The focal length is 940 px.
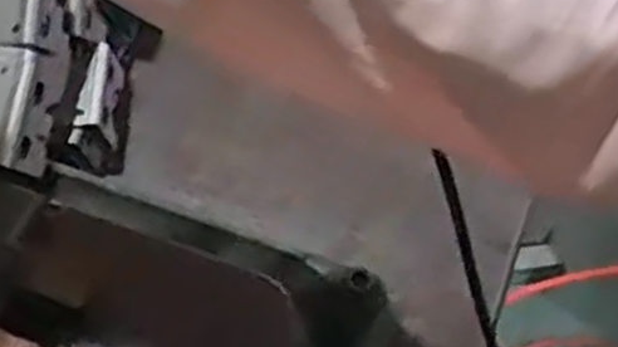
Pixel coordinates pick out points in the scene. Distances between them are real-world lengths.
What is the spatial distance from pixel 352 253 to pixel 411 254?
0.036m

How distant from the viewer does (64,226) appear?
480mm

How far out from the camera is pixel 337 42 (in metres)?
0.275

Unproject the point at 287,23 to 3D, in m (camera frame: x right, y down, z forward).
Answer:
(-0.007, -0.044, 0.277)

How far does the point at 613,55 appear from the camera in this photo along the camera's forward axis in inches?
8.99

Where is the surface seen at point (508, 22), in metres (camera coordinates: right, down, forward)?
(0.050, -0.038, 0.235)

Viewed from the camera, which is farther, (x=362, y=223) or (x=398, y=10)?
(x=362, y=223)

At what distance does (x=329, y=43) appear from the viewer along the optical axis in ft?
0.908

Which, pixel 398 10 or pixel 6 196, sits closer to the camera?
pixel 398 10

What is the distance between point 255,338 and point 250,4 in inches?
9.70

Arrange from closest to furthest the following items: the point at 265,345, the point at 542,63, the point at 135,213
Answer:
1. the point at 542,63
2. the point at 265,345
3. the point at 135,213

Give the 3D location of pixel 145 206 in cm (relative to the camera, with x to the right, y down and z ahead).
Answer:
(-9.3, 1.9, 53.4)

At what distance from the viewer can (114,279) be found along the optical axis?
1.571ft

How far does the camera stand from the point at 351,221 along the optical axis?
573 millimetres

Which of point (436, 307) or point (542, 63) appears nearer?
point (542, 63)

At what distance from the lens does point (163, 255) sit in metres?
0.486

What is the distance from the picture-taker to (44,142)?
56.2 centimetres

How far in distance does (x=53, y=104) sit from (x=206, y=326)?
16.8 cm

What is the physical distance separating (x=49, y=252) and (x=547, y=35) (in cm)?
31.8

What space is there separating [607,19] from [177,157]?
1.319ft

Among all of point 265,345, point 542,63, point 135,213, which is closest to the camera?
point 542,63

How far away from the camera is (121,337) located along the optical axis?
18.86 inches

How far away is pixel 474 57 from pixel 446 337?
317 mm
